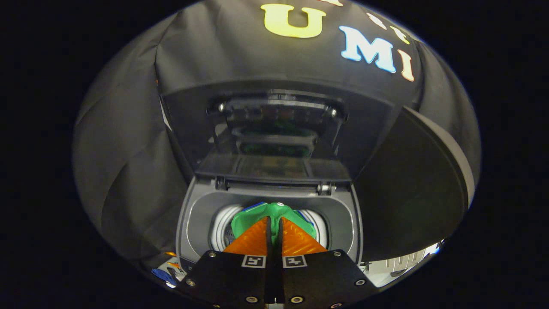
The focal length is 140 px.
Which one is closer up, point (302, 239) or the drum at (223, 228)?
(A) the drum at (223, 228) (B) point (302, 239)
B

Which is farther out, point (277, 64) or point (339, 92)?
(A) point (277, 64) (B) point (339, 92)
A

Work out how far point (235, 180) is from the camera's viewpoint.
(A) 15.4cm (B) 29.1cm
B

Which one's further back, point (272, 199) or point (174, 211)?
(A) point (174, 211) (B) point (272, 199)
A

